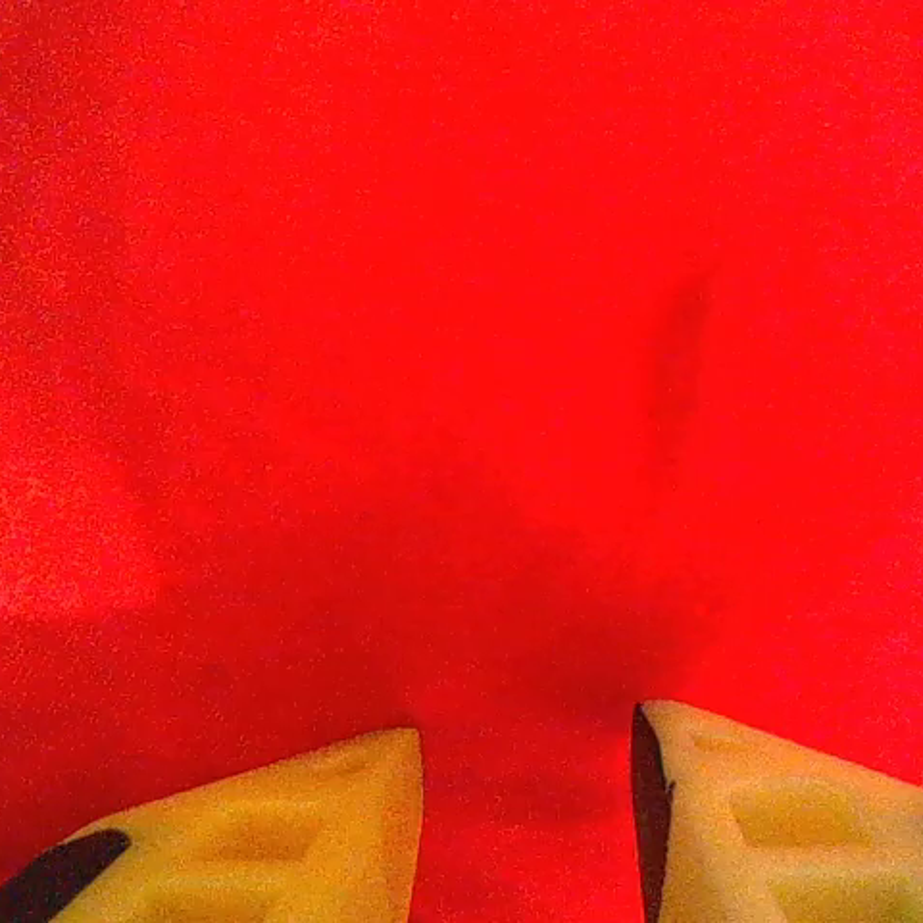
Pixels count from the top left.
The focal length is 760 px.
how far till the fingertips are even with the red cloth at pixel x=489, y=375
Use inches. ~0.6in
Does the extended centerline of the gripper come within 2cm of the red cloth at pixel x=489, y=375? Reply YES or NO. NO
